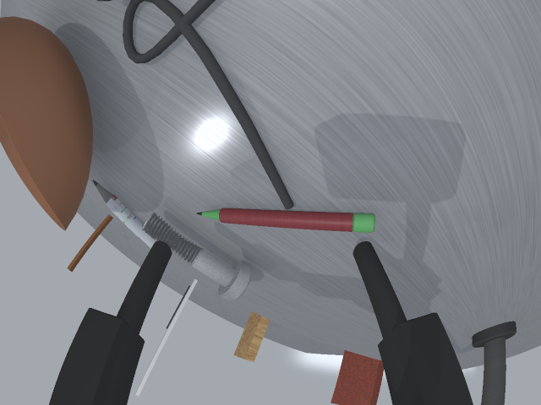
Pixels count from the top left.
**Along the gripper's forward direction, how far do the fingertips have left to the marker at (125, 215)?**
Approximately 80 mm.

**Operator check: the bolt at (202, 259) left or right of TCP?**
Left, I think.

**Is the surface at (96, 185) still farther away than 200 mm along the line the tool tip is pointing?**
no

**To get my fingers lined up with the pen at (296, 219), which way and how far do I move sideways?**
20 mm to the right to line up with the pen at (296, 219).

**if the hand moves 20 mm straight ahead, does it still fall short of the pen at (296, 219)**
no

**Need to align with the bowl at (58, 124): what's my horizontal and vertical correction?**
Move 107 mm to the left and 85 mm up.

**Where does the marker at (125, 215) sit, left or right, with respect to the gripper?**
Left!

